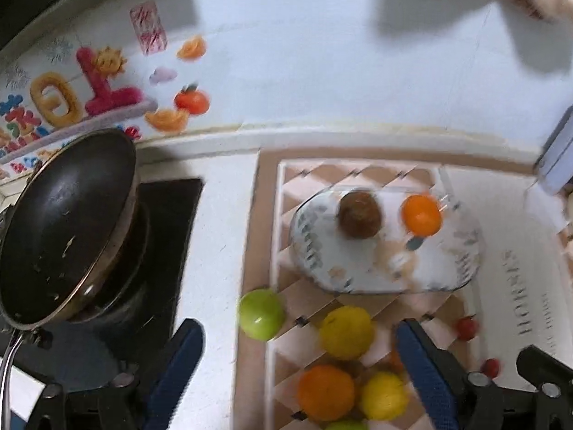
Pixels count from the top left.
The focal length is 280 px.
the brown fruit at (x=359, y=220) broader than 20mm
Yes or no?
yes
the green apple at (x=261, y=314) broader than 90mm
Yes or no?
no
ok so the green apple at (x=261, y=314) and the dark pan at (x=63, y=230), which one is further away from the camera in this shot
dark pan
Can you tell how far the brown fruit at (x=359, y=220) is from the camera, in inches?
13.5
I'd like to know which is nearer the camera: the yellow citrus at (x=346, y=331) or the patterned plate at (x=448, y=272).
yellow citrus
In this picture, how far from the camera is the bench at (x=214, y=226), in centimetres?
41.4
